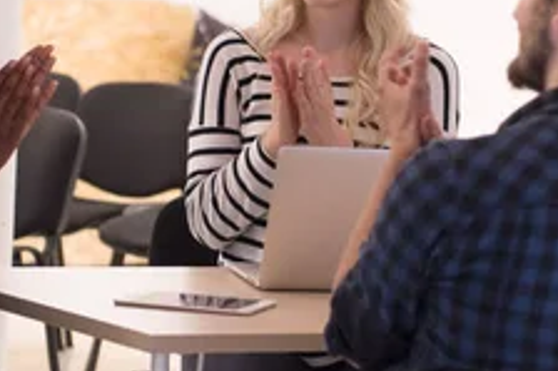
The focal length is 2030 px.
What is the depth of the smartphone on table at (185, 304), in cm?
283.4
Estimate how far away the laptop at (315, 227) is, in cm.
295.2
